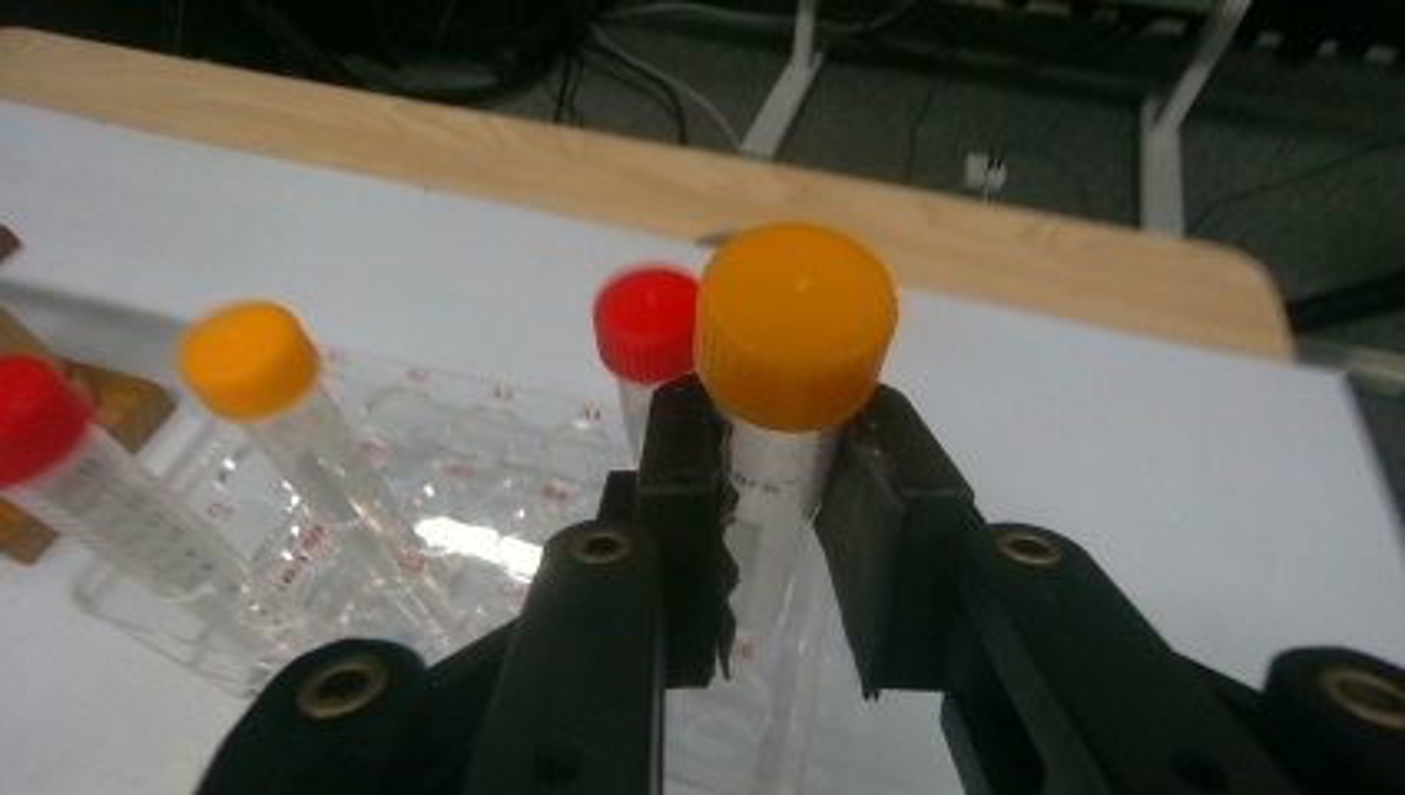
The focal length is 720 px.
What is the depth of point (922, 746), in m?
0.197
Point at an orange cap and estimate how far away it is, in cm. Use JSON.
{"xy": [796, 296], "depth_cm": 6.4}
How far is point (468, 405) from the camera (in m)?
0.183
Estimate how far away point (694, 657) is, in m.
0.081
